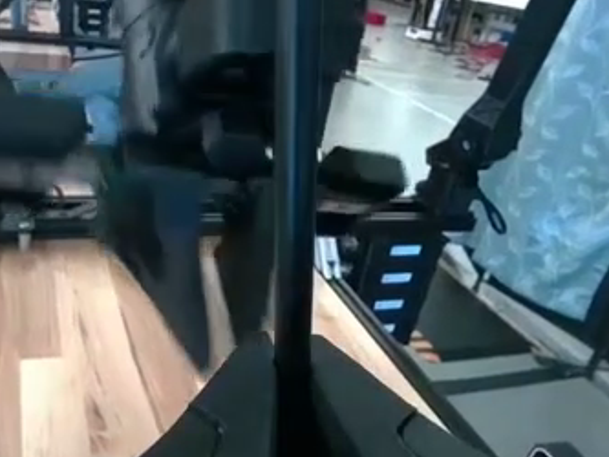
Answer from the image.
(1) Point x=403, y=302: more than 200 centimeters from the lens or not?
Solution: No.
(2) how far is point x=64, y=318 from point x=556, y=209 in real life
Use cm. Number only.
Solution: 208.0
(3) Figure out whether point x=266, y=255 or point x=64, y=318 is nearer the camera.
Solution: point x=266, y=255
